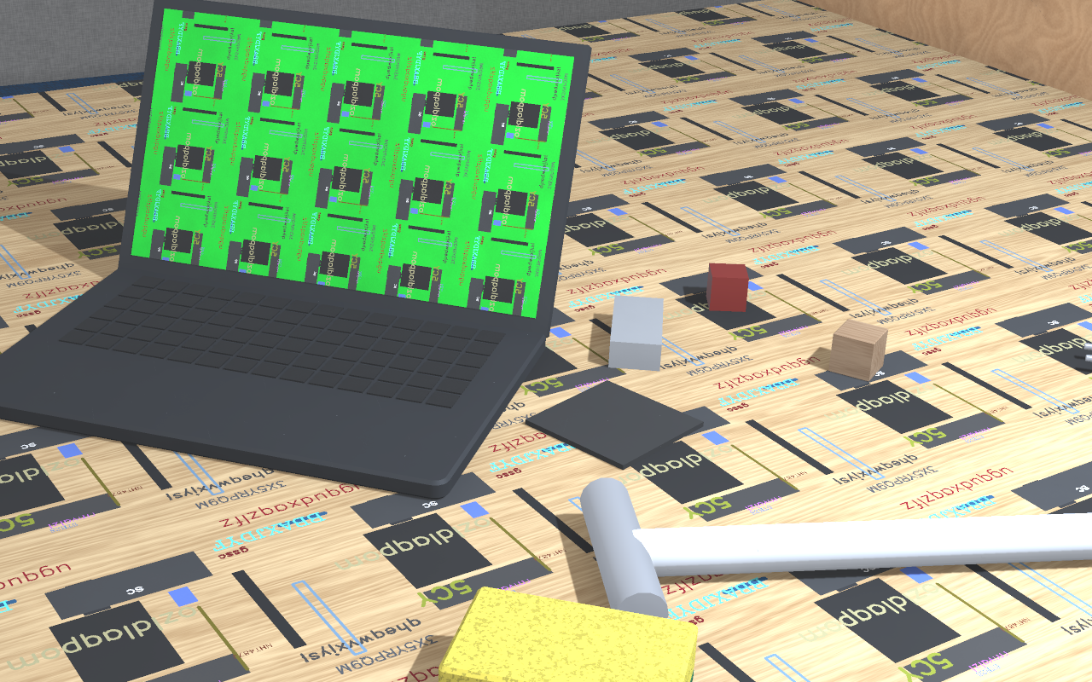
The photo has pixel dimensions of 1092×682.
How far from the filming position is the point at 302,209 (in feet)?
3.699

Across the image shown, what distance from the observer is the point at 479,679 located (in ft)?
2.378

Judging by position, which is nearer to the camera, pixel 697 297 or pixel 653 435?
pixel 653 435

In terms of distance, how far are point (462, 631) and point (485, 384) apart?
0.944 ft

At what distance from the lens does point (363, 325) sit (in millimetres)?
1088

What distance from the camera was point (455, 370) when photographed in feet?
3.390

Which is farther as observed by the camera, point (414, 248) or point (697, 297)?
point (697, 297)

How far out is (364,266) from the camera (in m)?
1.118

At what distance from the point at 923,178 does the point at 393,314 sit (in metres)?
0.558

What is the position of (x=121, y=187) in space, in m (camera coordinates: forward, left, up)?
(1.336, 0.344, 0.125)

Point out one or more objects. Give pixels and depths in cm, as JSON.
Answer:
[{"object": "hammer", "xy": [806, 546], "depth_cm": 85.1}, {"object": "tile", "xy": [614, 424], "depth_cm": 99.8}]

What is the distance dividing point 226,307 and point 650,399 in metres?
0.295

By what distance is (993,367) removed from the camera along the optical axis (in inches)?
43.35

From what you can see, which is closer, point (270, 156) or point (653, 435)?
point (653, 435)

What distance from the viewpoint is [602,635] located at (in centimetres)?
75.4

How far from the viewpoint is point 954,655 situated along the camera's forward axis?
2.641 feet

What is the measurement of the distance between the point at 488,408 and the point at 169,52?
36.8 centimetres

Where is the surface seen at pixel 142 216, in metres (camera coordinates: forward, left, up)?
(1.155, 0.282, 0.088)
